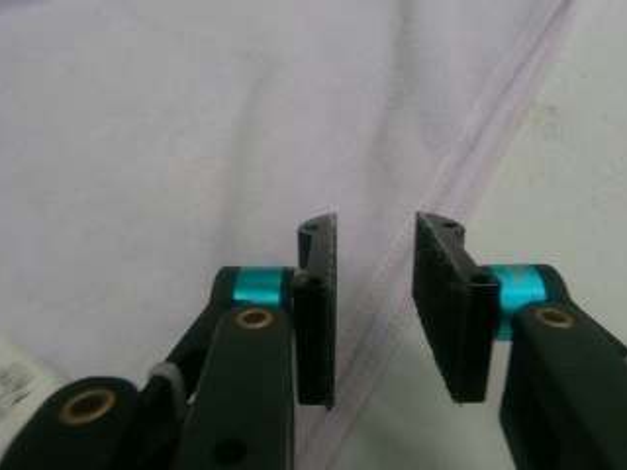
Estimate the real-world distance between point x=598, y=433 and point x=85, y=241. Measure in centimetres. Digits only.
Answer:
15.6
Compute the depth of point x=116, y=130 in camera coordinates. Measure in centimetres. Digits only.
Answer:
18.8
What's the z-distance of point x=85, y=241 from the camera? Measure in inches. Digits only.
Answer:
6.0
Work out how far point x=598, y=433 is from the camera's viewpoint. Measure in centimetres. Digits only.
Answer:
4.4
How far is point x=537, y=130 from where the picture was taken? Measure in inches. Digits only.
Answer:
6.5
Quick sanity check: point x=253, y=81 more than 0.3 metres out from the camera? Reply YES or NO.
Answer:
NO
